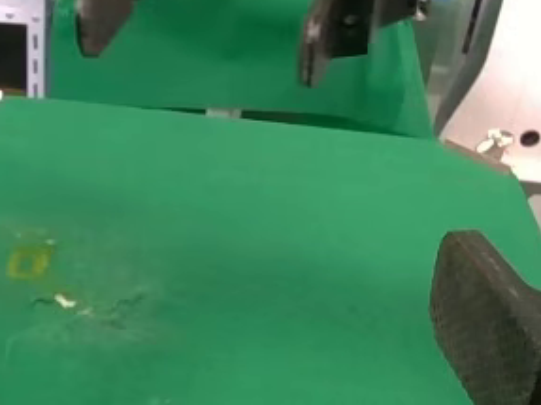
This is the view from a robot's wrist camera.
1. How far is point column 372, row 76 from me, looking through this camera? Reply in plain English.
I'd say 1294 millimeters.
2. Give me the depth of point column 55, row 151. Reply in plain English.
Estimated at 760 millimeters.
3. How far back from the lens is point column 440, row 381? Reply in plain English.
About 592 millimeters.
